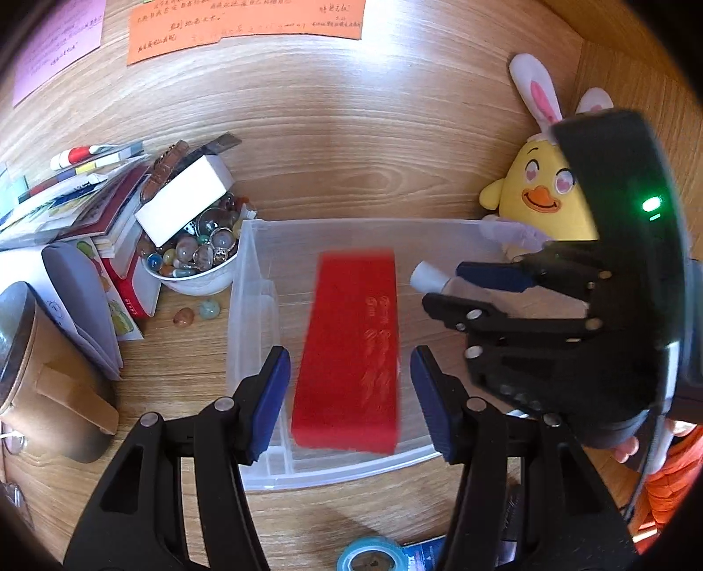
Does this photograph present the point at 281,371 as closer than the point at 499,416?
No

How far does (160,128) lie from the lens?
0.543ft

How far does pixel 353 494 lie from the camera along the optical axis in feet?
0.422

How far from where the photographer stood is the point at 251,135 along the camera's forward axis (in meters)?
0.206

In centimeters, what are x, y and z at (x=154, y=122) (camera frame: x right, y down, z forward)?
(-17.5, -14.4, 15.9)

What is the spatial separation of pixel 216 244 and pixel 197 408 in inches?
4.79

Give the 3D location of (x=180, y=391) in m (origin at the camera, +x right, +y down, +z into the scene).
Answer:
(-0.126, 0.079, 0.158)

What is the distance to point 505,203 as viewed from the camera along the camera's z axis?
0.275 m

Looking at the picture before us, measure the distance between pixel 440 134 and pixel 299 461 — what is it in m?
0.324

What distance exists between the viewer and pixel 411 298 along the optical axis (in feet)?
0.796

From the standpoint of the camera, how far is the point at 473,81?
0.206m

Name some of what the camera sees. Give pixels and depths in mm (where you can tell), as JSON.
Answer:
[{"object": "yellow plush chick", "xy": [541, 198], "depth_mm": 222}, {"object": "blue tape roll", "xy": [374, 558]}, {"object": "clear plastic bin", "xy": [254, 308]}, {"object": "white box", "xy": [184, 198], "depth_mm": 157}, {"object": "brown lidded mug", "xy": [44, 386]}, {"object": "flat red box", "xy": [347, 352]}]

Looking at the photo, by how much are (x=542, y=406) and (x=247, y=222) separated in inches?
7.58

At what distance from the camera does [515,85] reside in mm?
208

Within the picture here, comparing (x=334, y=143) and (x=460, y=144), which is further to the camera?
(x=460, y=144)

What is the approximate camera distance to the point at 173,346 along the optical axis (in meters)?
0.182

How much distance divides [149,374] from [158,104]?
0.228 metres

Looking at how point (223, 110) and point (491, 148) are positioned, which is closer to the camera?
point (223, 110)
